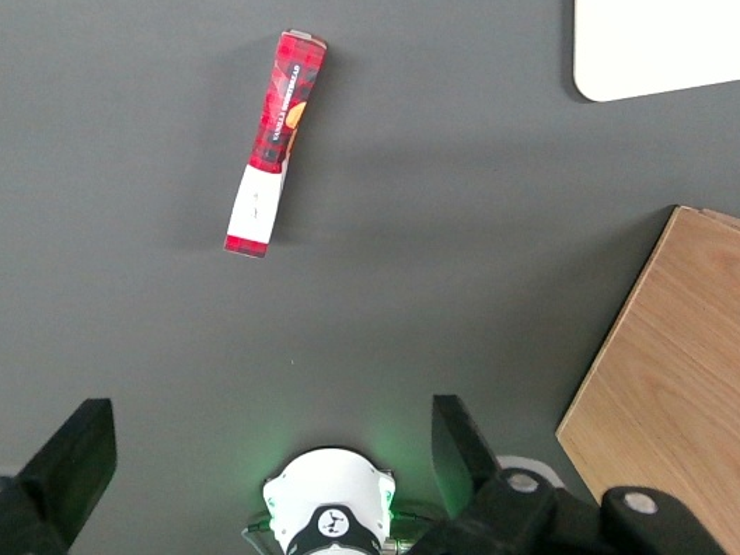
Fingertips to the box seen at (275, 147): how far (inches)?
The box seen at (275, 147) lies roughly 15in from the fingertips.
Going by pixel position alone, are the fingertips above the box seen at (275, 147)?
No.
